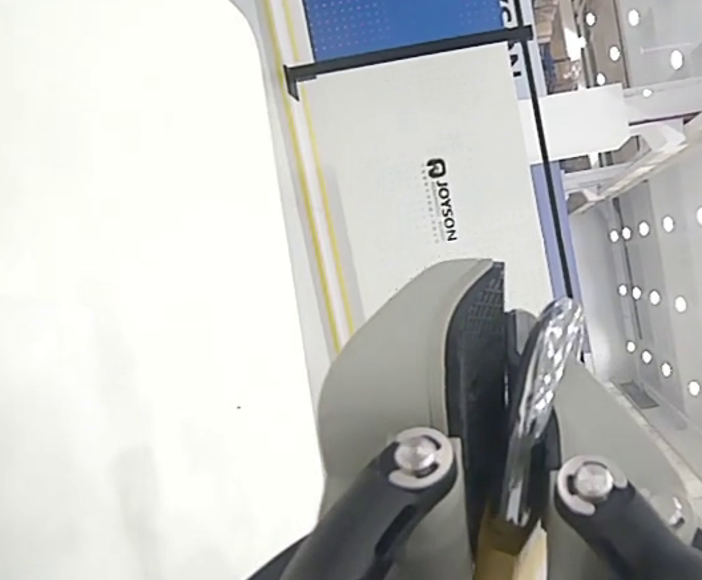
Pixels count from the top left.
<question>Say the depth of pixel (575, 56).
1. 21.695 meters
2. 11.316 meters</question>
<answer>2.</answer>
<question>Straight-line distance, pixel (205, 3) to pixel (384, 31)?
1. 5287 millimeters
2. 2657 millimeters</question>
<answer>2.</answer>
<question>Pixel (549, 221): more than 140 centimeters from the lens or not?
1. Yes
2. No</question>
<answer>1.</answer>
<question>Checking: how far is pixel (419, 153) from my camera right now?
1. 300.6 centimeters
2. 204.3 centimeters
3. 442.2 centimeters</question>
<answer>1.</answer>
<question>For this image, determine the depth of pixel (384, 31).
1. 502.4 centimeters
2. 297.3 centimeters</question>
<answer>2.</answer>
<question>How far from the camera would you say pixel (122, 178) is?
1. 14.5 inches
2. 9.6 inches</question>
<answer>1.</answer>
